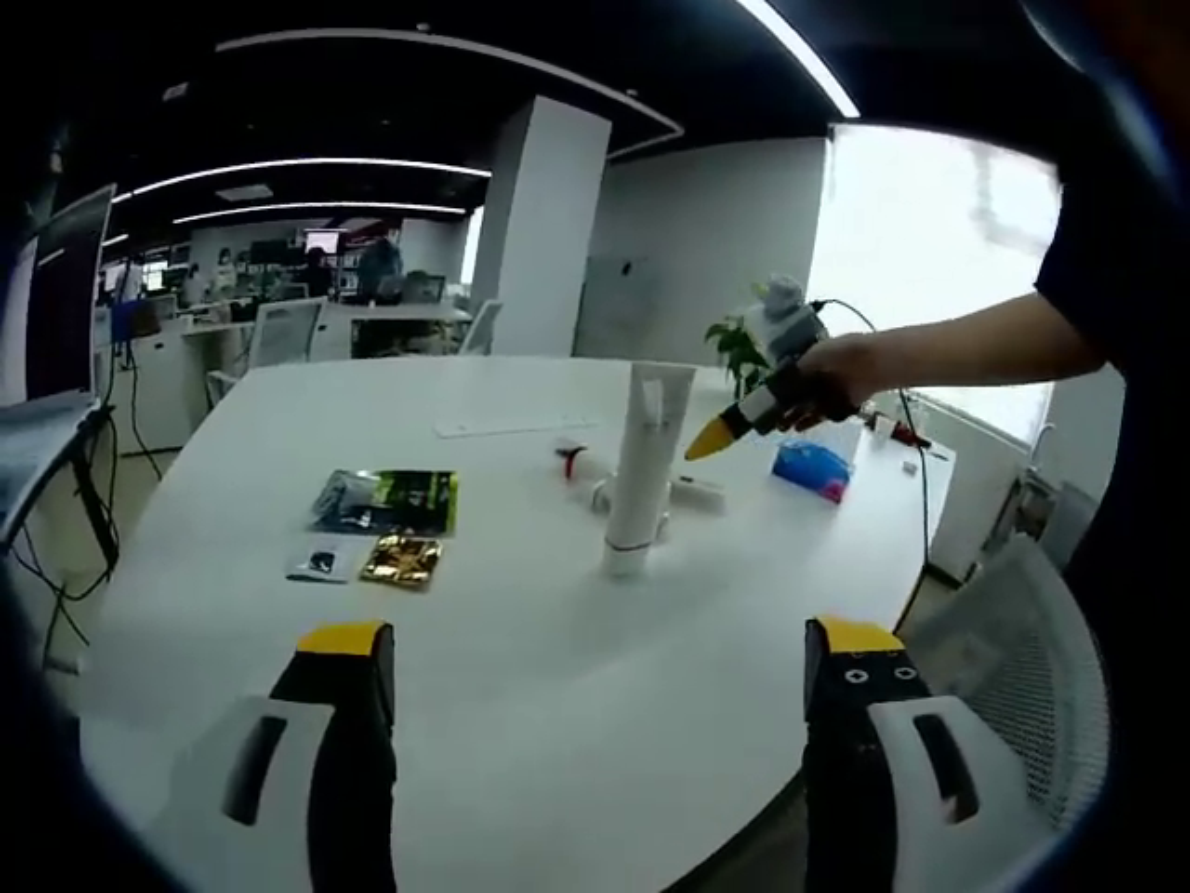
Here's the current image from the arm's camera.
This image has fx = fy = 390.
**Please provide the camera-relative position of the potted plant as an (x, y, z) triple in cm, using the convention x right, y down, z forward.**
39.7, -22.9, 102.3

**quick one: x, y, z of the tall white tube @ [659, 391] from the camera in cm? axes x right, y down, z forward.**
4.0, -4.0, 28.0

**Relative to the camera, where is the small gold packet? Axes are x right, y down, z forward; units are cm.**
-17.3, 9.7, 29.9

